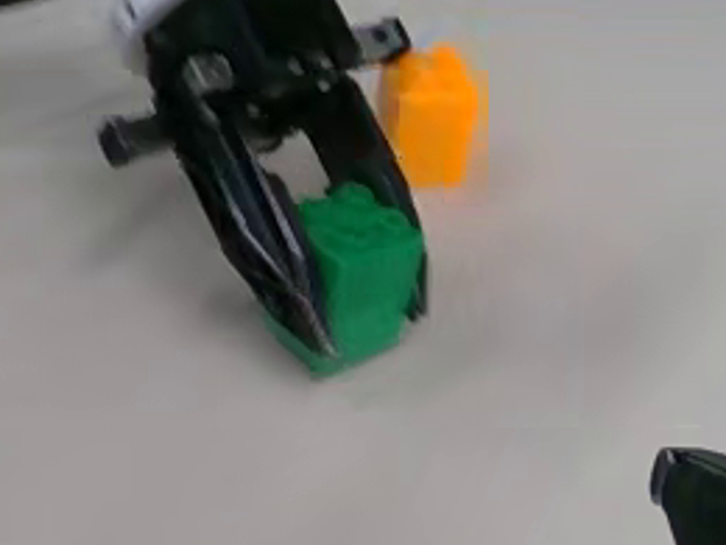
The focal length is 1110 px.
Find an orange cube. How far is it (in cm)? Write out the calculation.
Position in the image: (436, 113)
Endpoints: (432, 46), (432, 188)
Apparent size = 188 - 46 = 142 px
Real size ~ 4.9 cm
Depth = focal length * real size / apparent size = 1110 * 4.9 / 142 = 38.3 cm
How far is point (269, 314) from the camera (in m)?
0.334
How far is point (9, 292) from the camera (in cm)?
34.1
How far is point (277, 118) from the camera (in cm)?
31.8
